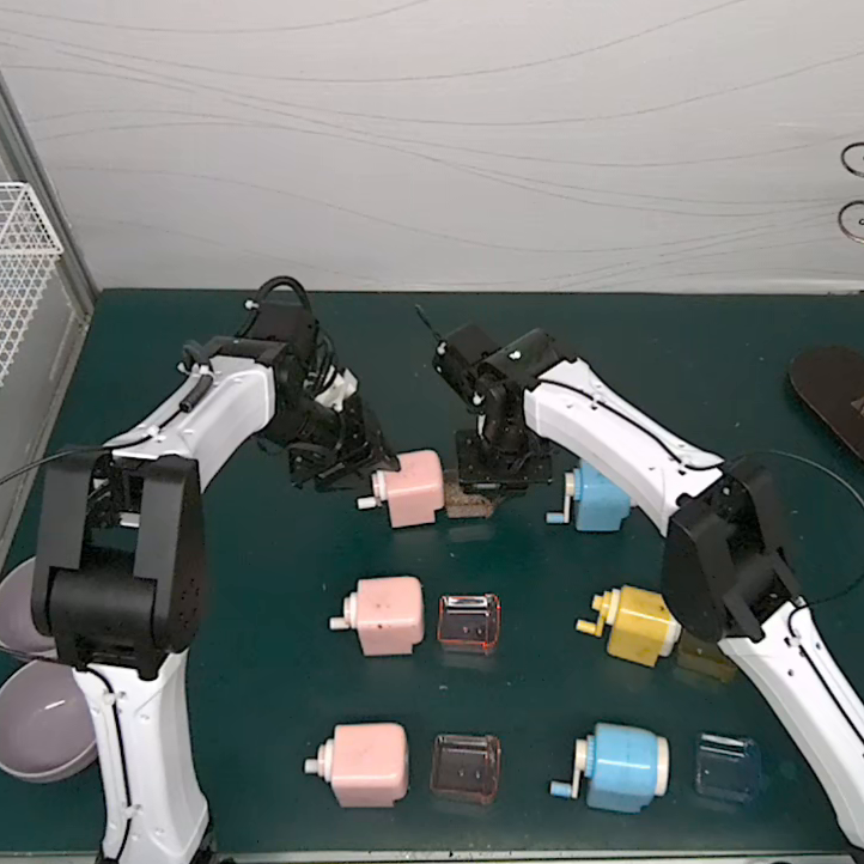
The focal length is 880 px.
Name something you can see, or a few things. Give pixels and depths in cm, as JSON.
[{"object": "blue tray front row", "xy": [725, 767], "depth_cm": 83.8}, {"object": "blue sharpener front row", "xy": [620, 767], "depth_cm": 75.9}, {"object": "yellow sharpener", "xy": [639, 625], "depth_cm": 85.1}, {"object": "yellow tray", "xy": [697, 655], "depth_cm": 90.4}]
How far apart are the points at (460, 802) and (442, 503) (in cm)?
30.4
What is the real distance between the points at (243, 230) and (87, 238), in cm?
20.9
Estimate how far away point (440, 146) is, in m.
1.105
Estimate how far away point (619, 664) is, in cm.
90.0
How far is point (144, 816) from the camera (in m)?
0.615
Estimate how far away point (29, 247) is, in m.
0.775
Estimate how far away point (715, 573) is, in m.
0.653
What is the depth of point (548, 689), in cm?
88.7
